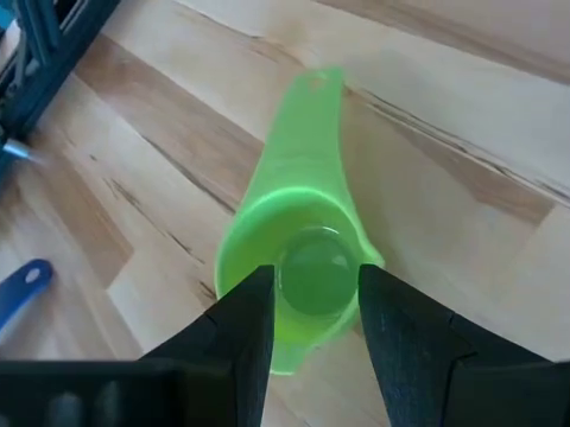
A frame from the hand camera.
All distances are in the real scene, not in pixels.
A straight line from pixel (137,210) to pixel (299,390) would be 16 cm long.
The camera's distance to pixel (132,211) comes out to 25 cm.
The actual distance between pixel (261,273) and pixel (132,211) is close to 18 cm.
